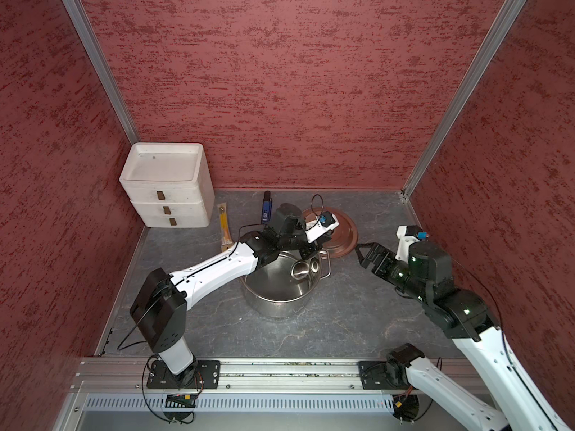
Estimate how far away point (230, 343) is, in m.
0.814
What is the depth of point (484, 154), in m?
0.831
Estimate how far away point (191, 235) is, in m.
1.067
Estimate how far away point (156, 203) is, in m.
0.975
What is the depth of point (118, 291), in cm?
96.3
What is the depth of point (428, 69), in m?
0.859
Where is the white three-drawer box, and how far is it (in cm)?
(167, 184), 91.4 cm
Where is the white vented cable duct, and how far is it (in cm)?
(143, 402), 71.0 cm
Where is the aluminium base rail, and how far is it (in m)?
(238, 376), 0.766 m
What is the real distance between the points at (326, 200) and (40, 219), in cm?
99.7
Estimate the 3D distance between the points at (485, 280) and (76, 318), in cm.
123.7
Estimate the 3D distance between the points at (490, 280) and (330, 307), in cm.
49.5
